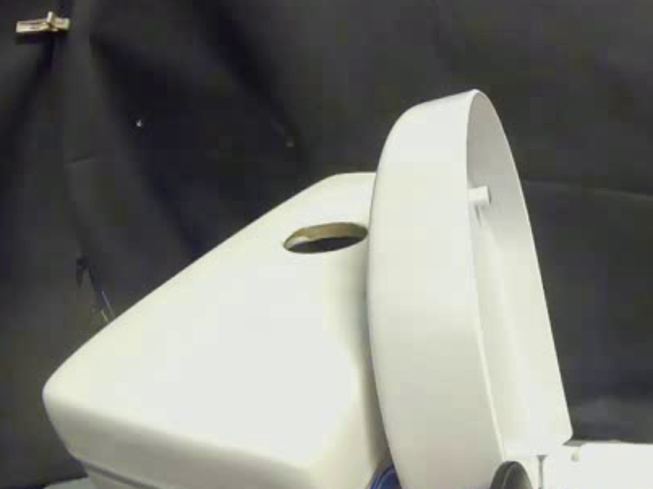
[INFO] the tank near column 227, row 381 z distance from camera (millimetres): 184
[INFO] closer to viewer the point at column 230, row 119 vs the point at column 114, row 340: point at column 114, row 340
[INFO] shallower of the point at column 605, row 140 and the point at column 81, row 203: point at column 605, row 140
[INFO] 3D distance between the tank near column 227, row 381 and the point at column 230, row 119 (millimetres): 785
[INFO] closer to camera (the point at column 149, row 363 vs the point at column 226, row 399): point at column 226, row 399
[INFO] the point at column 289, row 119 distance from viewpoint (millimetres): 858
